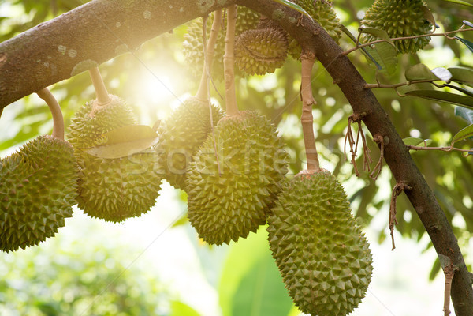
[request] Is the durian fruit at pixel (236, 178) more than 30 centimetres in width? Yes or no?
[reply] no
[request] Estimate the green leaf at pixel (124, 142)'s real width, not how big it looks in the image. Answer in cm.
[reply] 5.0 centimetres
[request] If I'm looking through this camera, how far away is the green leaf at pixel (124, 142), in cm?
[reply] Maybe 108.0 centimetres.
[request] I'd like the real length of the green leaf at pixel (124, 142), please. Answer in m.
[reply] It measures roughly 0.129 metres.
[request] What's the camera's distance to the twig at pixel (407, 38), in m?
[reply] 1.062 metres.
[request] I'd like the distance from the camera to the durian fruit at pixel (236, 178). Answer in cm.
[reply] About 108.5 centimetres from the camera.
